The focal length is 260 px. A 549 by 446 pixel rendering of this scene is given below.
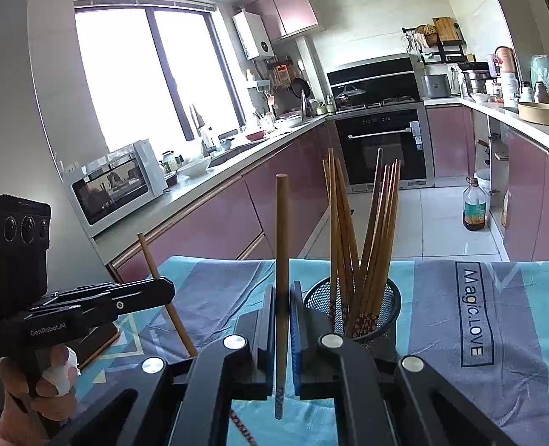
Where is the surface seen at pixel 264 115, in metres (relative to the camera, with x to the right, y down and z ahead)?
(-0.099, -0.985, 2.262)

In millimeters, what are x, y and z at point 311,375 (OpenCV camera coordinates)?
(10, 44, 65)

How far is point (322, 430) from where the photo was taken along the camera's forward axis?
7.35 inches

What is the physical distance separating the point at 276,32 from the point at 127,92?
5.690 ft

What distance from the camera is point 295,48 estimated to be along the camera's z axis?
239.9 centimetres

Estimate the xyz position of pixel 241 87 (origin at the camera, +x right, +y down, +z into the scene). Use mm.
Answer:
(-307, -1259, 2190)

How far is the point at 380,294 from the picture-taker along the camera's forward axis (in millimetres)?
214

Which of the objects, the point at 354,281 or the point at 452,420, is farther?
the point at 354,281

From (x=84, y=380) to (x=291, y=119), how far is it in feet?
6.761

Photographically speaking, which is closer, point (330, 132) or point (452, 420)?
point (452, 420)

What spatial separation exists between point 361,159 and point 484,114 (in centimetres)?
123.2

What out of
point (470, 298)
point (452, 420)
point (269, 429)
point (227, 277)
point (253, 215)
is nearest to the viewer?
point (452, 420)

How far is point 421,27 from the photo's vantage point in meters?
1.691

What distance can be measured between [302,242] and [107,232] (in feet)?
4.031

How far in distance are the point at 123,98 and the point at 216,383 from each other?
5.646 feet

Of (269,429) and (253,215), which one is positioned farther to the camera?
(253,215)

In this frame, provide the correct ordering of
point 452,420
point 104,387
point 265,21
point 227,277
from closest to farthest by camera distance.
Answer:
point 452,420, point 104,387, point 227,277, point 265,21

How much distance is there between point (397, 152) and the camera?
2053 mm

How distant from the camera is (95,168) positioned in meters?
0.762

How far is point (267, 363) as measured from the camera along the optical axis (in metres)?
0.070

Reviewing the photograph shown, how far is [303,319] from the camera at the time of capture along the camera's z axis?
8.9 cm

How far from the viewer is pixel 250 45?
2.081m

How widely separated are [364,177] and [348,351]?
243.9 centimetres
